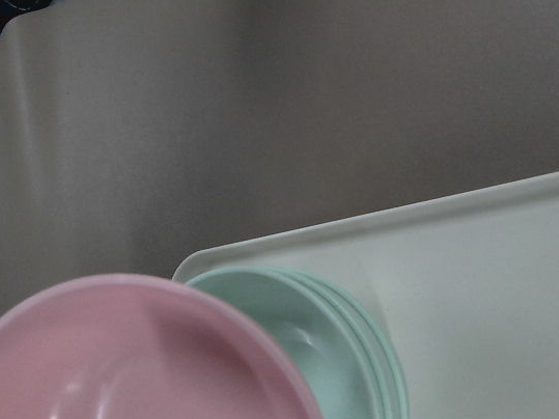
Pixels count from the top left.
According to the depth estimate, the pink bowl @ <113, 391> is 0.197 meters from the camera.
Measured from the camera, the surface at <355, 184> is 0.298 meters away.
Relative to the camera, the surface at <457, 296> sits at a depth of 0.256 meters.
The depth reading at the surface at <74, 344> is 0.193 meters.
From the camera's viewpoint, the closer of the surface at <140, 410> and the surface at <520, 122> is the surface at <140, 410>.
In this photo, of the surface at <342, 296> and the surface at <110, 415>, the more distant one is the surface at <342, 296>.
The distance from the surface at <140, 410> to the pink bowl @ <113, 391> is 0.014 meters.
